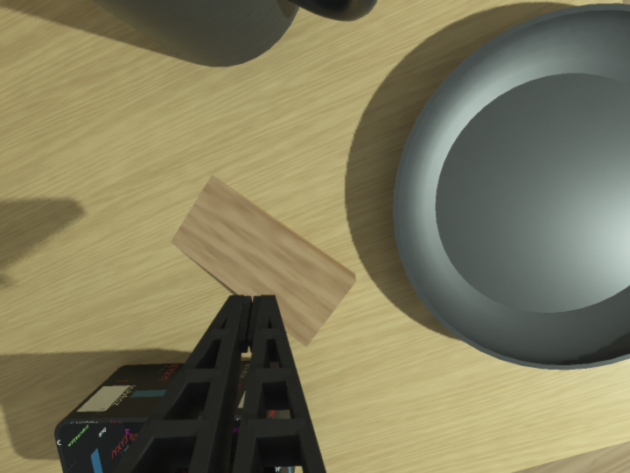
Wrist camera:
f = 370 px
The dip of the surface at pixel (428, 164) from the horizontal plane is 26°.
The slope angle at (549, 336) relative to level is 29°.
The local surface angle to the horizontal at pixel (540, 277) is 0°.
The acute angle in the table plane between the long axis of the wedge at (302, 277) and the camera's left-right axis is 35°.
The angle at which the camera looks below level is 78°.
